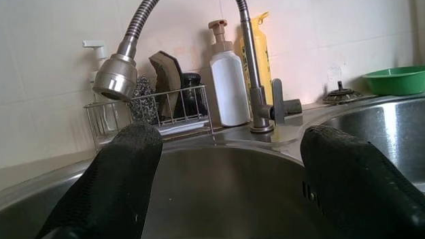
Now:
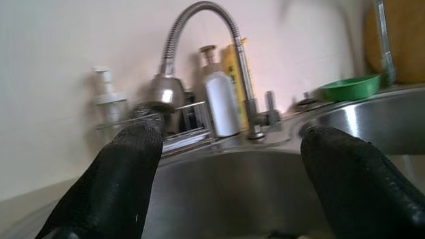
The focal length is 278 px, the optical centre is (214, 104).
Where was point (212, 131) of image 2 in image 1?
[214, 118]
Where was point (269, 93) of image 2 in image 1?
[277, 82]
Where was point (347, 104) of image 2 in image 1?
[392, 100]
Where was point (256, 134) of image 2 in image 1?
[262, 128]
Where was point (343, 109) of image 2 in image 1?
[384, 106]
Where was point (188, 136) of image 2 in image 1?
[184, 122]
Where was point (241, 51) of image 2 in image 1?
[248, 28]
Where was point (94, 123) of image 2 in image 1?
[91, 100]
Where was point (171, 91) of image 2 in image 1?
[123, 76]
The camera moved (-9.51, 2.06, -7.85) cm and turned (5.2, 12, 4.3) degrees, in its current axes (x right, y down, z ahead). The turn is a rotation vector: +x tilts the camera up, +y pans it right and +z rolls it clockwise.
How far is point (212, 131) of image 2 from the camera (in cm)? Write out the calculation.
In image 1: (214, 118)
Lens distortion: small
With the camera's turn undone = (214, 118) rotated by (-5.2, -12, -4.3) degrees = (157, 146)
Shift in x = 157 − 212 = -55 px
Pixels from centre = 157 − 214 = -57 px
Depth = (focal length × move right − pixels from centre × move ahead) ÷ shift = (278 × (-9.51) − (-57) × (-7.85)) ÷ (-55) = (-2643.78 − 447.45) ÷ (-55) = -3091.23 ÷ (-55) = 56.2 cm
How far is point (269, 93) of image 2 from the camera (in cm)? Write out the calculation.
In image 1: (277, 82)
Lens distortion: small
With the camera's turn undone = (277, 82) rotated by (-5.2, -12, -4.3) degrees = (217, 105)
Shift in x = 217 − 269 = -52 px
Pixels from centre = 217 − 214 = 3 px
Depth = (focal length × move right − pixels from centre × move ahead) ÷ shift = (278 × (-9.51) − 3 × (-7.85)) ÷ (-52) = (-2643.78 − (-23.55)) ÷ (-52) = -2620.23 ÷ (-52) = 50.4 cm
